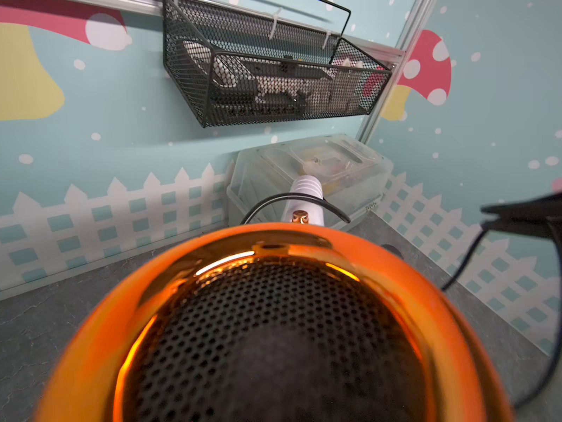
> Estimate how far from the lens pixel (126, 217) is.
18.5 in
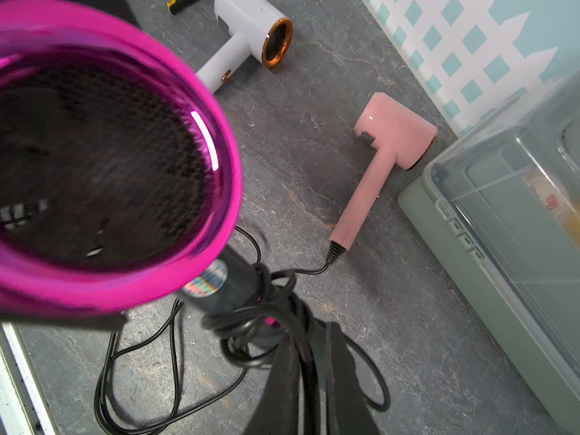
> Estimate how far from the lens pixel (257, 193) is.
14.9 in
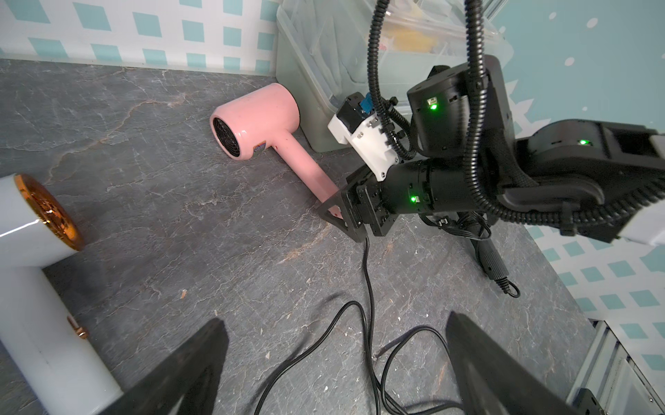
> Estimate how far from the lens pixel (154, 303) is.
9.4 in
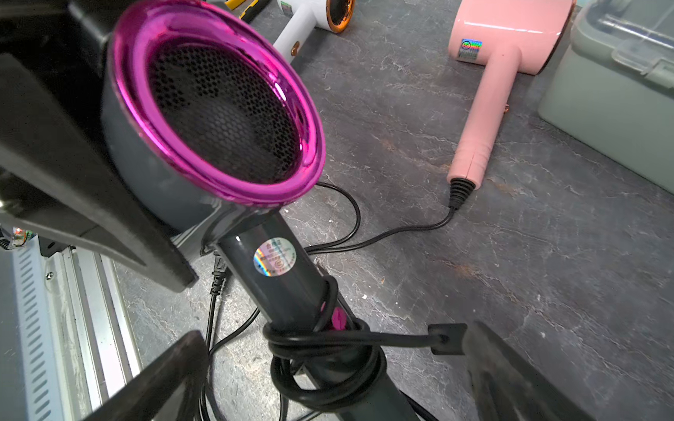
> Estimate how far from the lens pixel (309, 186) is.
4.0 in
